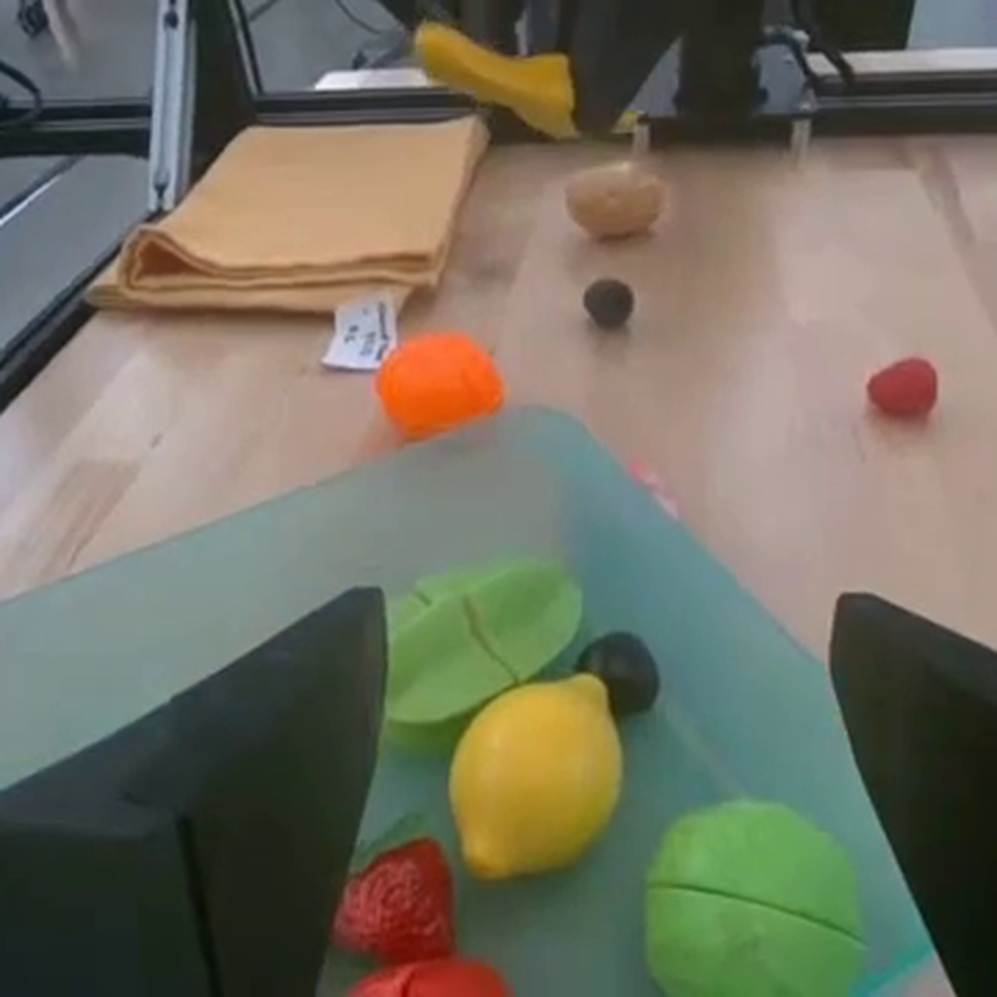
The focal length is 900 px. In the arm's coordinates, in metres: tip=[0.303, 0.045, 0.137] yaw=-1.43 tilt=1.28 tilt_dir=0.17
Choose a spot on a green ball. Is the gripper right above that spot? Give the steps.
Green ball: at (754, 931)
Spot straight below the gripper: below the picture
Gap right in the picture ≈ 0.026 m
Gap up in the picture ≈ 0.014 m
Picture right, in the arm's axes = (cos(yaw), sin(yaw)) = (cos(-1.43), sin(-1.43)) = (0.140, -0.990)
Picture up, in the arm's axes = (-sin(yaw), cos(yaw)) = (0.990, 0.140)
Move = gap right × picture right + gap up × picture up = 0.026 × (0.140, -0.990) + 0.014 × (0.990, 0.140) = (0.018, -0.024) m
Goal = tip + move = (0.303, 0.045) + (0.018, -0.024) = (0.321, 0.021) m
Length of the move = √(0.018² + (-0.024)²) = 0.030 m
Lined up (within 0.02 m)? 0.030 ≥ 0.02, so no
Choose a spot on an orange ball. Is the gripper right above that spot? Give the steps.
Orange ball: at (441, 389)
Spot straight below the gripper: below the picture
Gap right in the picture ≈ -0.057 m
Gap up in the picture ≈ 0.238 m
Picture right, in the arm's axes = (cos(yaw), sin(yaw)) = (cos(-1.43), sin(-1.43)) = (0.140, -0.990)
Picture up, in the arm's axes = (-sin(yaw), cos(yaw)) = (0.990, 0.140)
Move = gap right × picture right + gap up × picture up = -0.057 × (0.140, -0.990) + 0.238 × (0.990, 0.140) = (0.228, 0.090) m
Goal = tip + move = (0.303, 0.045) + (0.228, 0.090) = (0.531, 0.135) m
Length of the move = √(0.228² + 0.090²) = 0.245 m
Lined up (within 0.02 m)? 0.245 ≥ 0.02, so no
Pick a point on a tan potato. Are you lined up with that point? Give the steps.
Tan potato: at (613, 192)
Spot straight below the gripper: below the picture
Gap right in the picture ≈ 0.025 m
Gap up in the picture ≈ 0.419 m
Picture right, in the arm's axes = (cos(yaw), sin(yaw)) = (cos(-1.43), sin(-1.43)) = (0.140, -0.990)
Picture up, in the arm's axes = (-sin(yaw), cos(yaw)) = (0.990, 0.140)
Move = gap right × picture right + gap up × picture up = 0.025 × (0.140, -0.990) + 0.419 × (0.990, 0.140) = (0.418, 0.034) m
Goal = tip + move = (0.303, 0.045) + (0.418, 0.034) = (0.721, 0.079) m
Length of the move = √(0.418² + 0.034²) = 0.419 m
Lined up (within 0.02 m)? 0.419 ≥ 0.02, so no
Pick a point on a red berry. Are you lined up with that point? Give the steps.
Red berry: at (904, 386)
Spot straight below the gripper: below the picture
Gap right in the picture ≈ 0.131 m
Gap up in the picture ≈ 0.242 m
Picture right, in the arm's axes = (cos(yaw), sin(yaw)) = (cos(-1.43), sin(-1.43)) = (0.140, -0.990)
Picture up, in the arm's axes = (-sin(yaw), cos(yaw)) = (0.990, 0.140)
Move = gap right × picture right + gap up × picture up = 0.131 × (0.140, -0.990) + 0.242 × (0.990, 0.140) = (0.258, -0.096) m
Goal = tip + move = (0.303, 0.045) + (0.258, -0.096) = (0.561, -0.051) m
Length of the move = √(0.258² + (-0.096)²) = 0.275 m
Lined up (within 0.02 m)? 0.275 ≥ 0.02, so no
